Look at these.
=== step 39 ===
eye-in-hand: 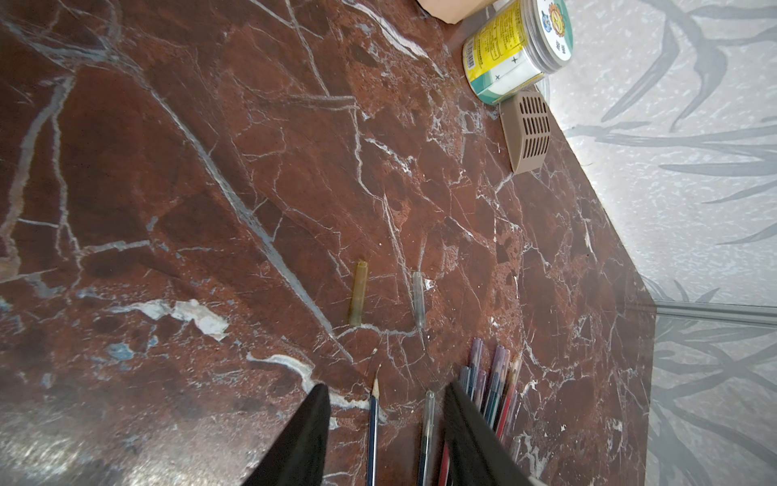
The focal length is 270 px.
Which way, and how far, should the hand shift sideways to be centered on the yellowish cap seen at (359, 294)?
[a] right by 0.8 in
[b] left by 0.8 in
[b] left by 0.8 in
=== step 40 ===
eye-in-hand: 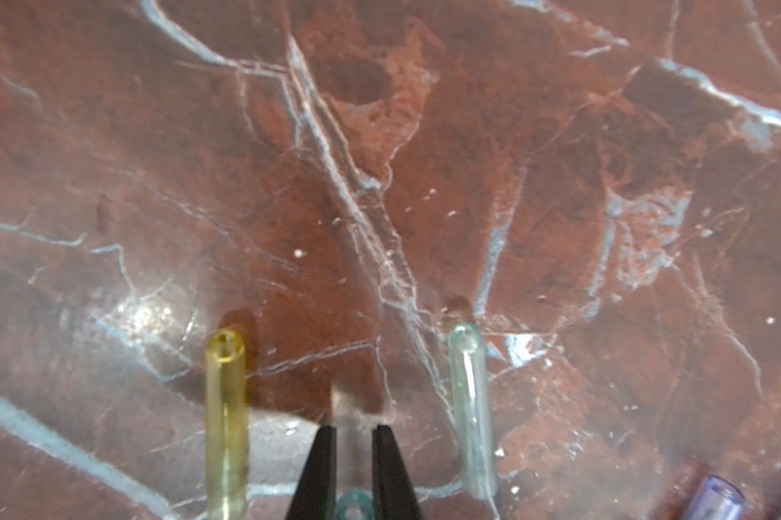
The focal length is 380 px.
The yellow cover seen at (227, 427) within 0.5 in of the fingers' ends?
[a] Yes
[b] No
[b] No
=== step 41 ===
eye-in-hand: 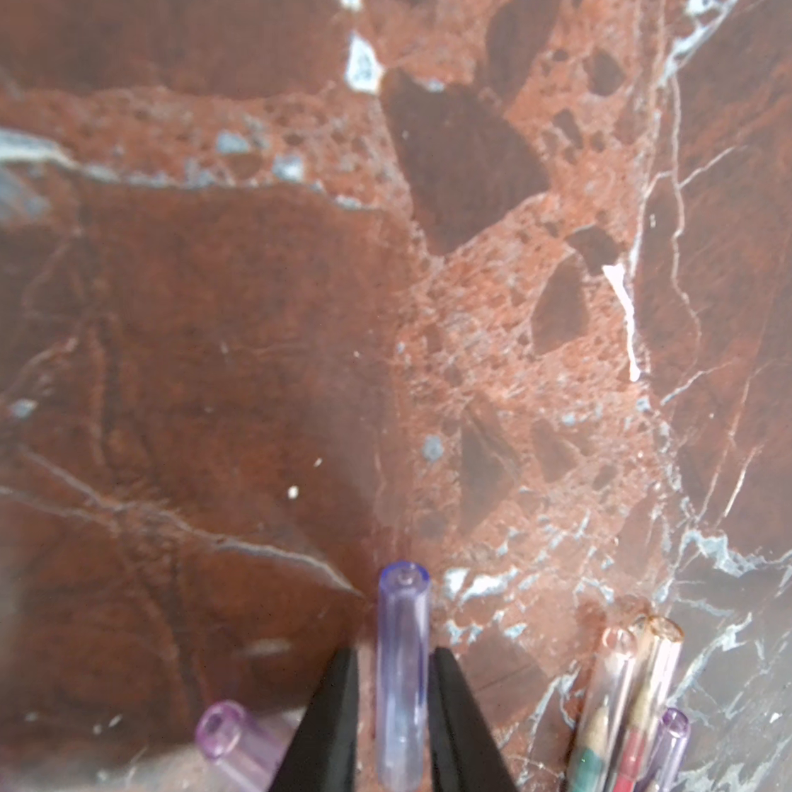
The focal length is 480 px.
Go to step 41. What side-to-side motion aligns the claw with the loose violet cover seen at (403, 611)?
Right by 0.1 in
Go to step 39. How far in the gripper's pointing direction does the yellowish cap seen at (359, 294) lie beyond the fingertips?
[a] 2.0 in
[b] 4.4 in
[b] 4.4 in
